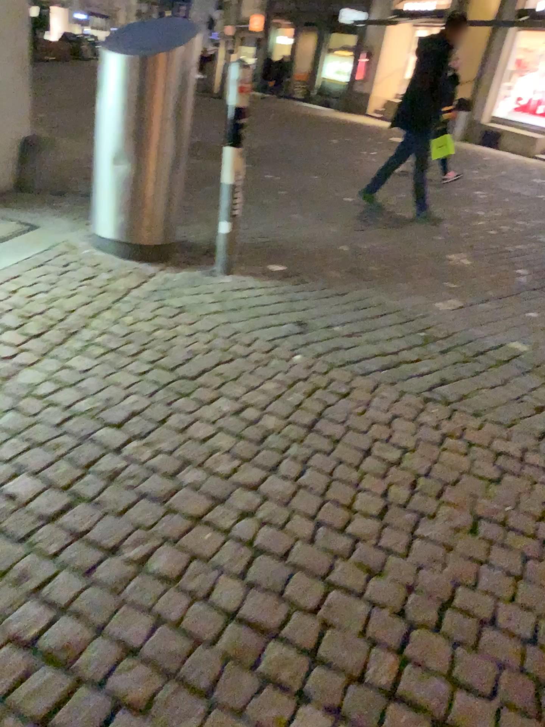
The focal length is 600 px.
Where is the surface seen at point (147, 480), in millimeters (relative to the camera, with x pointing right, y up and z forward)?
(-386, -387, 1881)

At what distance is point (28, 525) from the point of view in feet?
5.39

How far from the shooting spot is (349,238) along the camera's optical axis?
489cm

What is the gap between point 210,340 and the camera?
2801mm

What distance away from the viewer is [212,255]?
3768 mm

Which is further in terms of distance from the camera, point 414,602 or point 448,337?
point 448,337

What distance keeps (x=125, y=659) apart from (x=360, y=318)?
238cm

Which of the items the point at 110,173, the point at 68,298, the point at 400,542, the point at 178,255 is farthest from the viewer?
the point at 178,255

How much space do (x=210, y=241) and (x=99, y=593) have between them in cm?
298

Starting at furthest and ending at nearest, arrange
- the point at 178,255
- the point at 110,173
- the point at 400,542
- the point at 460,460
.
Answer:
1. the point at 178,255
2. the point at 110,173
3. the point at 460,460
4. the point at 400,542

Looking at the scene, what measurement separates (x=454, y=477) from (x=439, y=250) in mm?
3193

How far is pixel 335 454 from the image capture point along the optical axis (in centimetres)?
217

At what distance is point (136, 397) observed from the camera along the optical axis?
2277 mm

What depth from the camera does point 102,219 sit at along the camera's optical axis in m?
3.38

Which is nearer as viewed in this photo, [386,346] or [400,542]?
[400,542]

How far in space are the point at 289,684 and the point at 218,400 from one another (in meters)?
1.17

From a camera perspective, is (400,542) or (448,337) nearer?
(400,542)

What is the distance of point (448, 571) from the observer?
5.69 ft

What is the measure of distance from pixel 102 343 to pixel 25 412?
0.58 m

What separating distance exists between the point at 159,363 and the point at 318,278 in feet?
5.49

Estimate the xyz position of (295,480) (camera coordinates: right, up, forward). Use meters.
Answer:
(0.08, -0.41, 2.00)

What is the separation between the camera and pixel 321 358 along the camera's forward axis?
2.84 m

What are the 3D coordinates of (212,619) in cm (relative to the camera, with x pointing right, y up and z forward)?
(-14, -64, 147)
